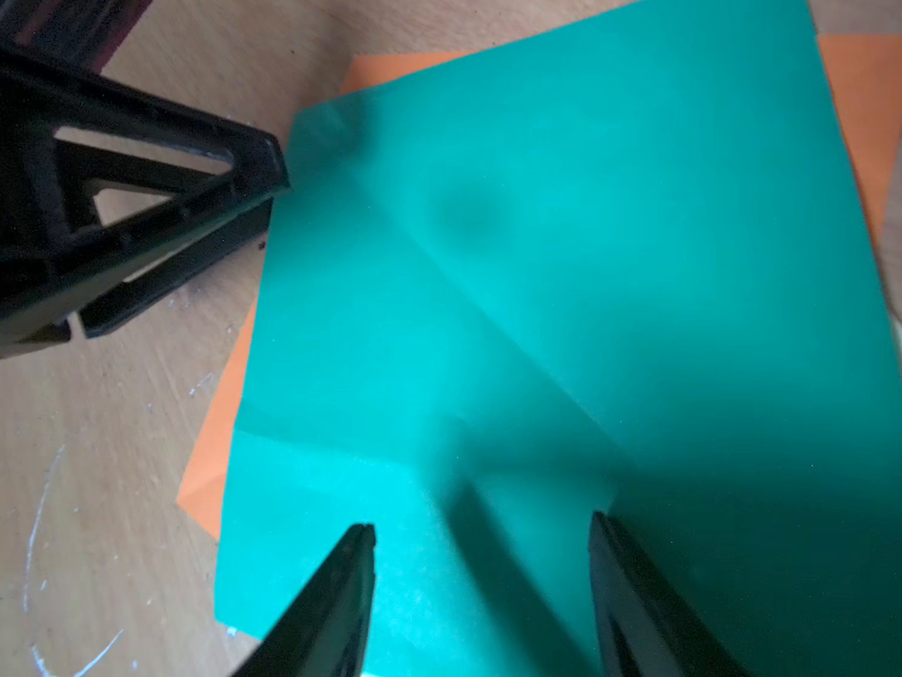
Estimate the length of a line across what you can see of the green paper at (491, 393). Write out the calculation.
True size ≈ 19.2 cm
Edge pixels: (231, 448), (885, 310)
Size in the image = √((885 - 231)² + (448 - 310)²) = 668 px
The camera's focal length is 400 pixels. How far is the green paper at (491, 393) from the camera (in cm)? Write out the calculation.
Depth = focal length × true size / size in the image = 400 × 19.2 / 668 = 11.5 cm
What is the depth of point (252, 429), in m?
0.15
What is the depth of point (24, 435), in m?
0.21
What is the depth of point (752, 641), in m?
0.08
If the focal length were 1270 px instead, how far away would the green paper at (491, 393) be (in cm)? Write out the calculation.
Depth = focal length × true size / size in the image = 1270 × 19.2 / 668 = 36.5 cm
